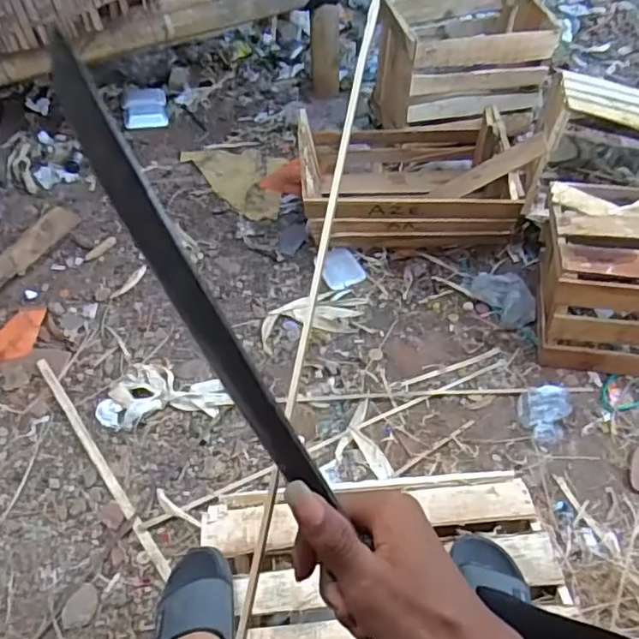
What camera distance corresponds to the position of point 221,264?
196.1 cm

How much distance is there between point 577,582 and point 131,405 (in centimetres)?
112.5

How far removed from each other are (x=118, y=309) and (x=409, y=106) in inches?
47.19

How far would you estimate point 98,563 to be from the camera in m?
1.314

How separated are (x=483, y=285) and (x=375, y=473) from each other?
2.404 feet

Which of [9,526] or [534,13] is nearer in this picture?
[9,526]

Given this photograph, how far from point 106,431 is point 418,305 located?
0.947 metres

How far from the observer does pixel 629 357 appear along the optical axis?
62.65 inches

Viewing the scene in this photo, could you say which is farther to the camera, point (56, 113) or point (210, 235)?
point (56, 113)

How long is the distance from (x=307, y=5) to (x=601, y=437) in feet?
5.993

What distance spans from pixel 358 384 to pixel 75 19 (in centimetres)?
141.5

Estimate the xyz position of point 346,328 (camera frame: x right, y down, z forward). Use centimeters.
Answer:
(7.9, 2.6, 177.3)

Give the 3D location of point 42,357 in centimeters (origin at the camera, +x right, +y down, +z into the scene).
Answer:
(-78.9, 10.9, 171.6)

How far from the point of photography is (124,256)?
201.3cm

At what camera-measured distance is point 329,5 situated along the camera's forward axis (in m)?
2.342

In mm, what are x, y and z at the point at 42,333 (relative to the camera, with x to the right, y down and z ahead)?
(-819, 42, 1780)

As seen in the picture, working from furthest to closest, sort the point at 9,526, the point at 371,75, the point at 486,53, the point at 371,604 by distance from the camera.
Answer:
the point at 371,75 > the point at 486,53 > the point at 9,526 > the point at 371,604

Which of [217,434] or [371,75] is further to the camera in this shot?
[371,75]

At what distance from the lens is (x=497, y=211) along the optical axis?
5.752ft

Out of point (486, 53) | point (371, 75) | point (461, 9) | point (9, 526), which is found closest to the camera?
point (9, 526)

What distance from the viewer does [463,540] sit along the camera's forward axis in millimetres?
880

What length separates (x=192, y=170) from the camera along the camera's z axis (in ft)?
7.688

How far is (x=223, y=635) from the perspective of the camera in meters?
0.775
